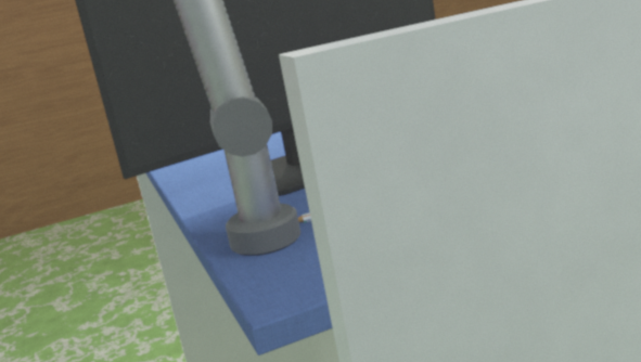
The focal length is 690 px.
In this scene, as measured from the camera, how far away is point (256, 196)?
806 mm

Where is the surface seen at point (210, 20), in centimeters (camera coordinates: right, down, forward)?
(-11.8, -17.3, 74.4)

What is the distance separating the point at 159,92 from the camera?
0.97 metres

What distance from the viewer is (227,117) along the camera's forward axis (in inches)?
30.07

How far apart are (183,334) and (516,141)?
141.2 cm

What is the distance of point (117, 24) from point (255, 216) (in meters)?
0.34

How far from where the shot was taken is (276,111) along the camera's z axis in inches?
41.89

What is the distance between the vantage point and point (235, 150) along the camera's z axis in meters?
0.78

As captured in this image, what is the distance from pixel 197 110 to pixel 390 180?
0.73 metres

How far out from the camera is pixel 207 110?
1008 mm

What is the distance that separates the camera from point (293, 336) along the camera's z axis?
0.67 metres

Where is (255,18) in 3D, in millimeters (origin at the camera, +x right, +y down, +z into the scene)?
(-96, -240, 1020)

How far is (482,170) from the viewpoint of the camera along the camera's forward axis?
32.8cm

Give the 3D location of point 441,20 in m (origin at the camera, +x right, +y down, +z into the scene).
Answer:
(0.057, -0.075, 0.319)

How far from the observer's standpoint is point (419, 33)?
300 mm
